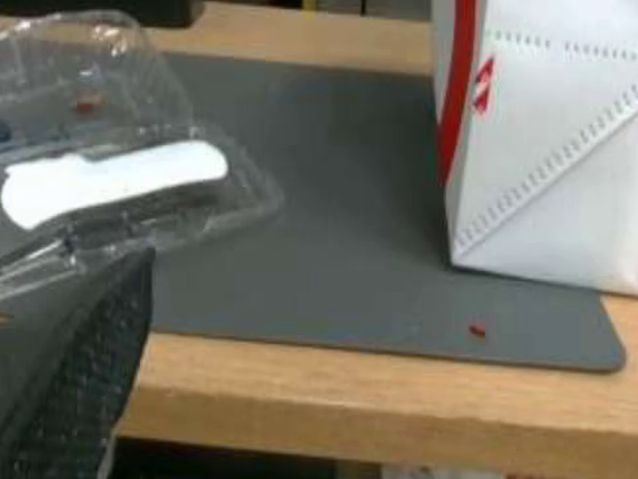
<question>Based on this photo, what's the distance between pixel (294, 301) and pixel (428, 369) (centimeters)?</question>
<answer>Roughly 7.6 cm in a straight line.</answer>
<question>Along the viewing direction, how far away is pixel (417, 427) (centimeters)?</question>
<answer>Pixel (417, 427) sits about 27.5 cm away.</answer>
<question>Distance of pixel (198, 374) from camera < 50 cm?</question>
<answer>Yes</answer>
